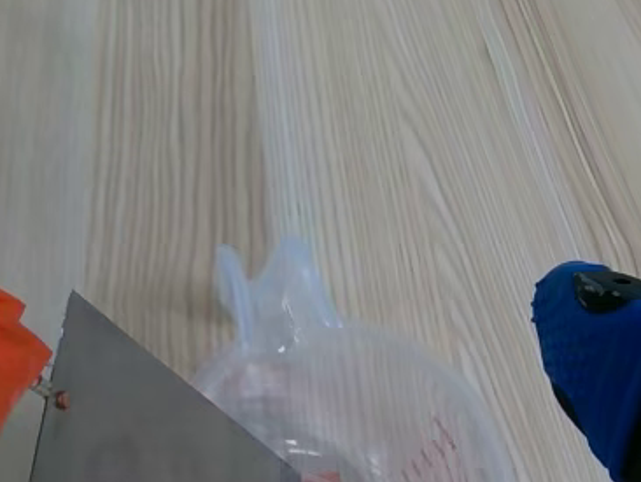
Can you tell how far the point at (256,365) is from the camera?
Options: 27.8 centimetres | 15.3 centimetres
27.8 centimetres
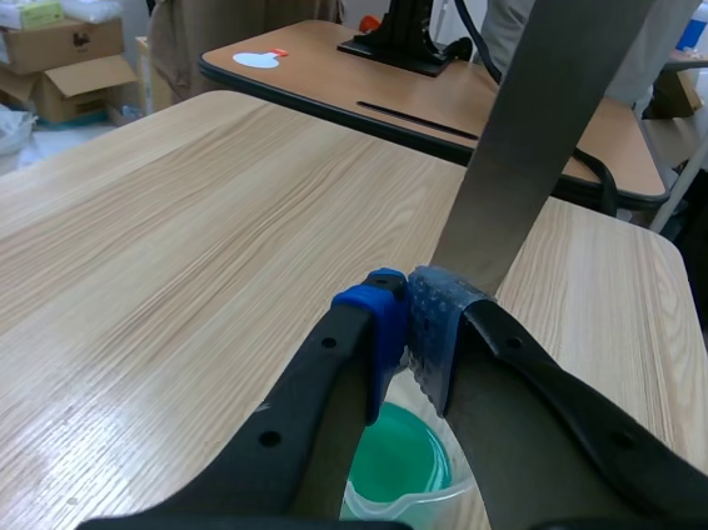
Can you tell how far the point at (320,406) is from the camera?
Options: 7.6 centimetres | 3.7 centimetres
7.6 centimetres
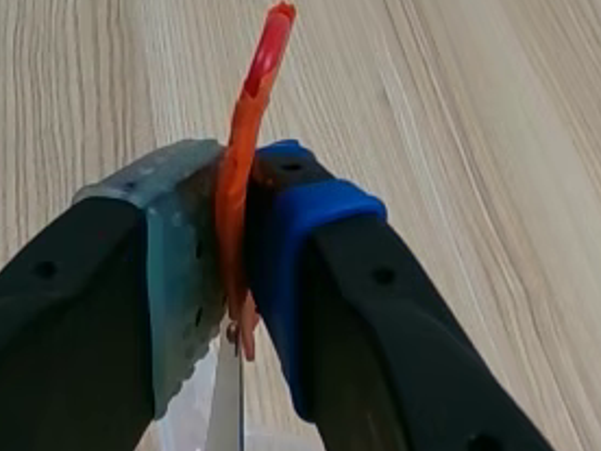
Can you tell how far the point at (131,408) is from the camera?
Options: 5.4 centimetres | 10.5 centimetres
10.5 centimetres
